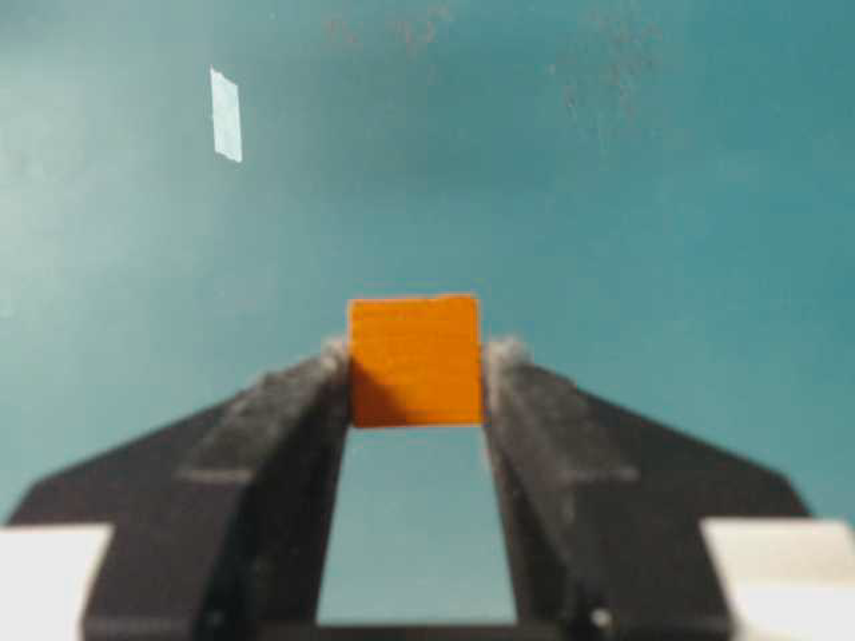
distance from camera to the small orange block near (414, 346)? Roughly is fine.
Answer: 16 centimetres.
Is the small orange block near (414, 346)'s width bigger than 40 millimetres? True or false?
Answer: False.
